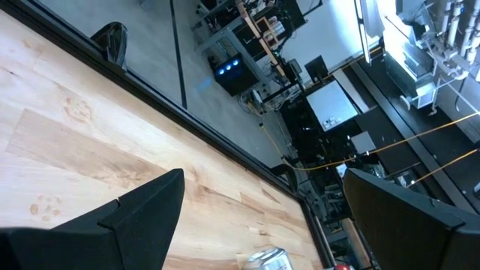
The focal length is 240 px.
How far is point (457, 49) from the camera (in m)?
2.605
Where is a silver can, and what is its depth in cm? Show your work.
Position in the image: (271, 259)
Opposite edges: (249, 258), (288, 258)
Span in pixels = 288 - 249 = 39 px
True span ~ 5.7 cm
Depth = focal length * true span / span in pixels = 240 * 5.7 / 39 = 35.1 cm
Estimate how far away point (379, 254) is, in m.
0.084
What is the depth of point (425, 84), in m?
3.211
